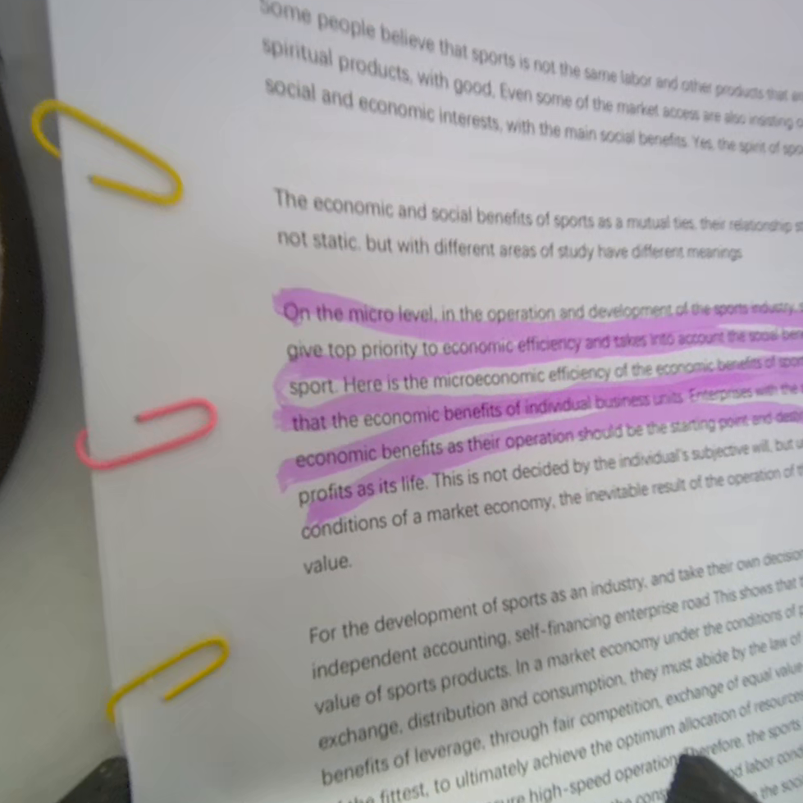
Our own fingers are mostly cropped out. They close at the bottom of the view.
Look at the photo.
For the yellow clip at x=48, y=106, give the up-or-down offset from the gripper's boresight in the wrist image. Round it. Don't use digits.
Up: ten centimetres.
What is the projected distance from the fingertips to the yellow clip at x=48, y=106 along the approach direction? Round it. Don't use digits.
Five centimetres.
The pink clip at x=81, y=440: nearer than 10 centimetres to the end effector's fingertips? True or false?
True.
Work out how far left or right the yellow clip at x=48, y=106 is from the claw. Round it. Don't use digits.
Left: six centimetres.
